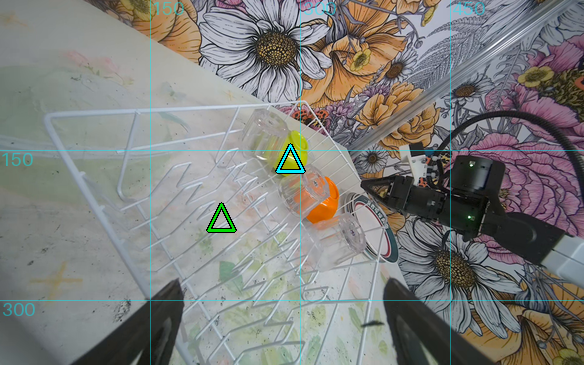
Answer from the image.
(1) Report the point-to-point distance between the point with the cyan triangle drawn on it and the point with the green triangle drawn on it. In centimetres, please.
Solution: 18.0
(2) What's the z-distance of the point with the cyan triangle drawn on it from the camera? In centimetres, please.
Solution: 42.8
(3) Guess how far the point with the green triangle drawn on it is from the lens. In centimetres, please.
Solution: 32.5
